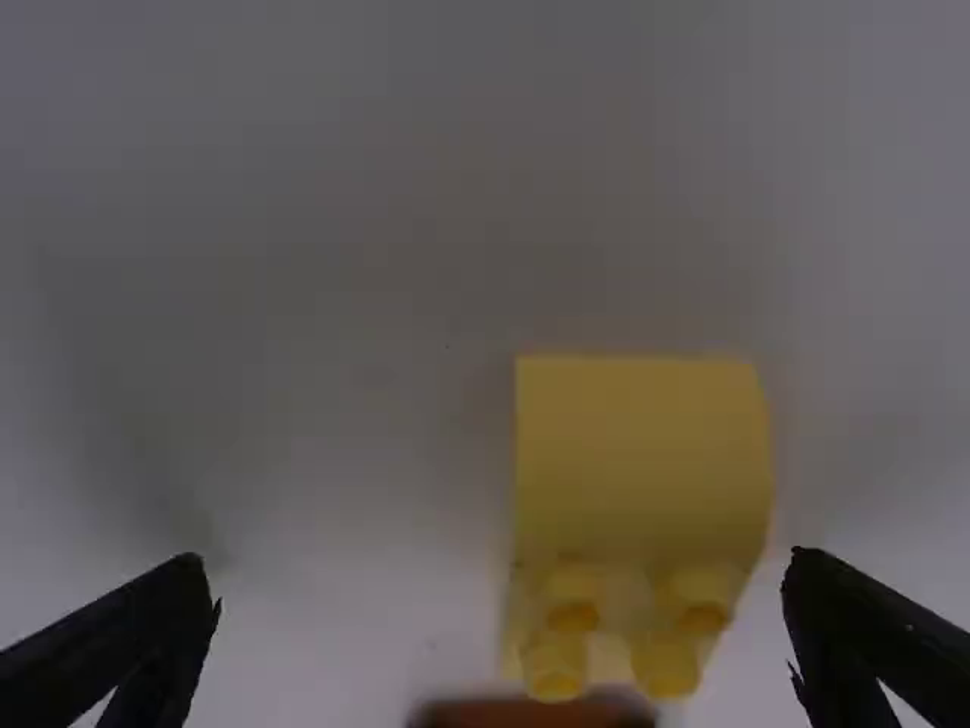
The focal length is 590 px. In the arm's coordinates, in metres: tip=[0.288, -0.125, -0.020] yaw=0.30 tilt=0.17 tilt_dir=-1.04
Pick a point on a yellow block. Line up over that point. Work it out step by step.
Yellow block: at (644, 466)
Going straight down, the gripper lands at: (498, 531)
Offset right in the image ≈ 0.019 m
Offset up in the image ≈ 0.028 m
Image right, in the arm's axes = (cos(yaw), sin(yaw)) = (cos(0.30), sin(0.30)) = (0.955, 0.296)
Image up, in the arm's axes = (-sin(yaw), cos(yaw)) = (-0.296, 0.955)
Move = offset right × image right + offset up × image up = 0.019 × (0.955, 0.296) + 0.028 × (-0.296, 0.955) = (0.010, 0.032) m
New position = tip + move = (0.288, -0.125) + (0.010, 0.032) = (0.298, -0.093) m
Length of the move = √(0.010² + 0.032²) = 0.034 m
Lined up already (within 0.02 m)? 0.034 ≥ 0.02, so no
